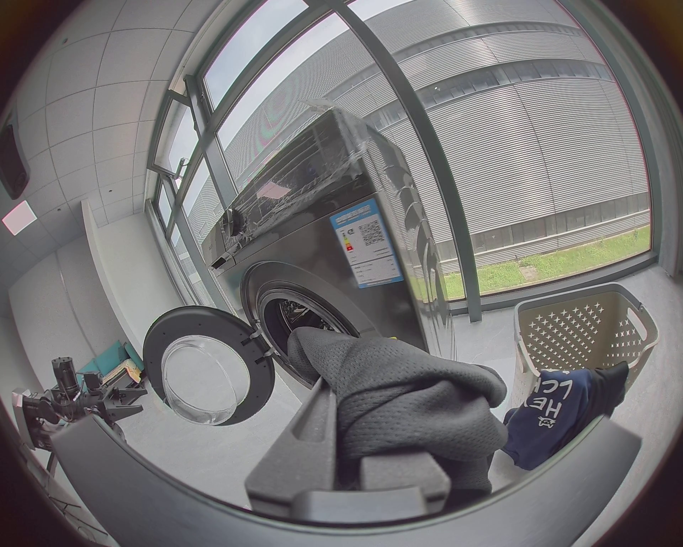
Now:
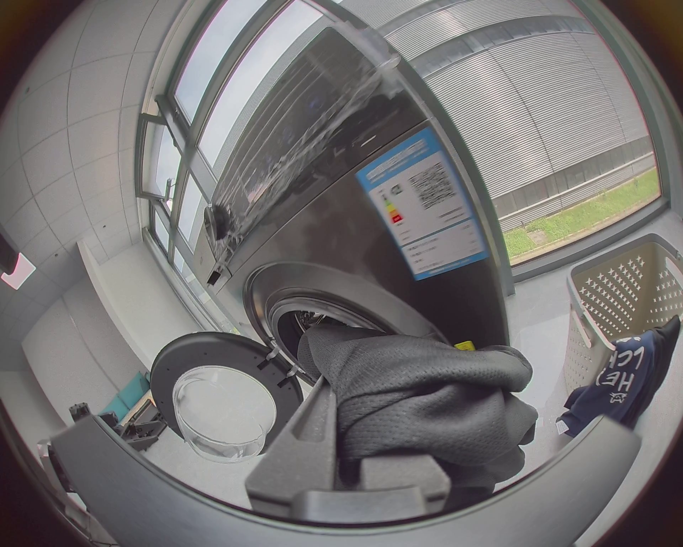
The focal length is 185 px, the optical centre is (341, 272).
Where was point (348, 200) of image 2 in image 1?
[323, 232]
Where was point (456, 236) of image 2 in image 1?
[383, 265]
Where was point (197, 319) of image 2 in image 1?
[183, 296]
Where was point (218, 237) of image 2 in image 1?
[232, 234]
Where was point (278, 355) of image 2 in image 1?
[259, 336]
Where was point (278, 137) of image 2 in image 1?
[287, 182]
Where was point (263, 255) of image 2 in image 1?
[264, 253]
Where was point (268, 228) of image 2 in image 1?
[271, 236]
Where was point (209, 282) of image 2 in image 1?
[213, 266]
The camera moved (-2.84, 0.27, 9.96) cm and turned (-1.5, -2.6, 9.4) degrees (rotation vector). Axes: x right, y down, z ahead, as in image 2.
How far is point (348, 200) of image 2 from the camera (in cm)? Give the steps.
Match in image 1: (323, 232)
Lens distortion: small
Corrected for the turn = (323, 232) rotated by (1.5, 2.6, -9.4) degrees = (325, 230)
Shift in y = 230 - 200 = 30 px
Pixels from centre = 230 - 272 = -42 px
Depth = (focal length * move down - pixels from centre * move ahead) / shift = (185 * 0.27 - (-42) * 9.96) / 30 = (49.95 - (-418.32)) / 30 = 468.27 / 30 = 15.6 cm
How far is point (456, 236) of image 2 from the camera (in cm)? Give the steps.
Match in image 1: (383, 265)
Lens distortion: too large to triangulate
Depth ≈ 12.8 cm
